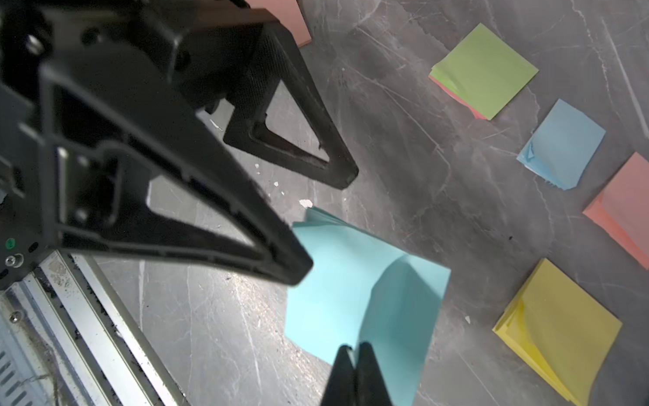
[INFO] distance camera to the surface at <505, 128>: 27.1 cm
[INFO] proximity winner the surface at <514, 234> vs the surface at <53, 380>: the surface at <514, 234>
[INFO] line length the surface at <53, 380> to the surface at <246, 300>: 19.5 cm
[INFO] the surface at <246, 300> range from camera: 28.6 cm
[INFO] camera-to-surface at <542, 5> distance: 28.2 cm
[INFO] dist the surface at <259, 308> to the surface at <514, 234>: 24.3 cm
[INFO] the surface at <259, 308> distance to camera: 28.3 cm
